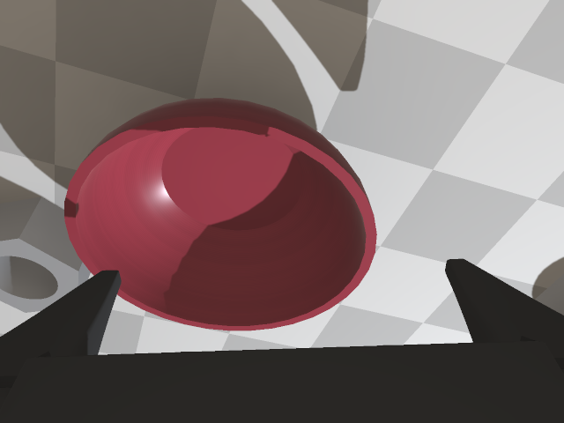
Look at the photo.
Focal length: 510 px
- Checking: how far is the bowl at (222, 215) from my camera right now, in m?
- ~0.18 m
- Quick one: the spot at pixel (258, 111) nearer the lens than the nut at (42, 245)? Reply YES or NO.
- YES
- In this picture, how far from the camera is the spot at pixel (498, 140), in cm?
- ~16 cm
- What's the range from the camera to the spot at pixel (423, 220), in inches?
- ~7 in
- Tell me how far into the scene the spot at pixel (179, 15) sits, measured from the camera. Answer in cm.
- ~13 cm
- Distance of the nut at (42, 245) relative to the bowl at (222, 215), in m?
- ~0.06 m
